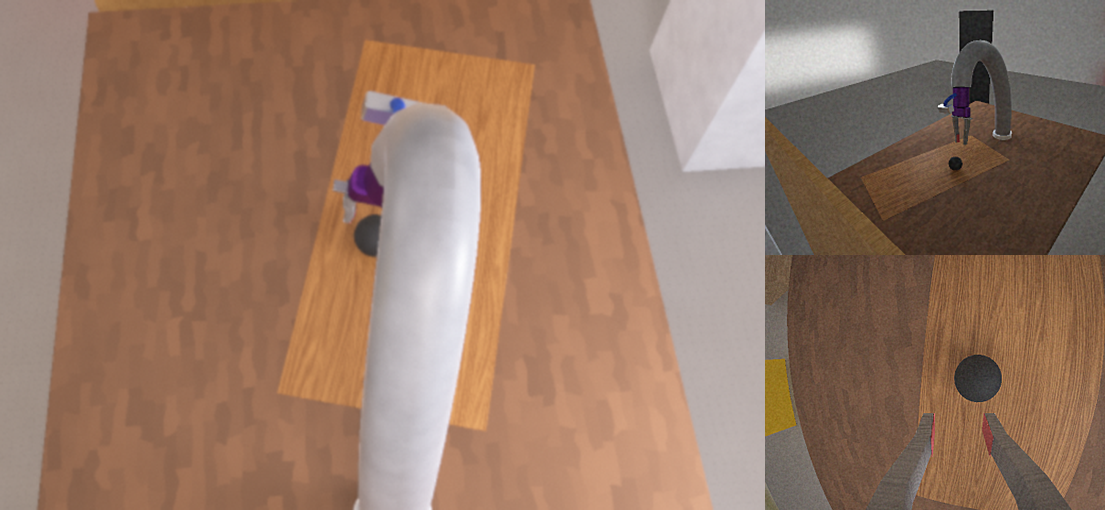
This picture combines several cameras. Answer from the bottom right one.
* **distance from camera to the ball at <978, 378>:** 197 mm
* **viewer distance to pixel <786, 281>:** 1527 mm
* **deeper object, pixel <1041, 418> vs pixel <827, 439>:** Pixel <827, 439>
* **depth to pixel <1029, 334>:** 226 mm
